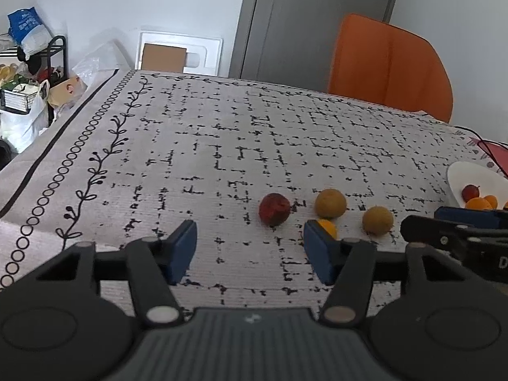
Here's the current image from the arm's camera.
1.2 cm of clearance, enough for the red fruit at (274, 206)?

nope

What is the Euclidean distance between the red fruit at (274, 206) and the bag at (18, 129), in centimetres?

155.9

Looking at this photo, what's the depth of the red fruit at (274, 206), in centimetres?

22.9

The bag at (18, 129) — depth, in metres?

1.201

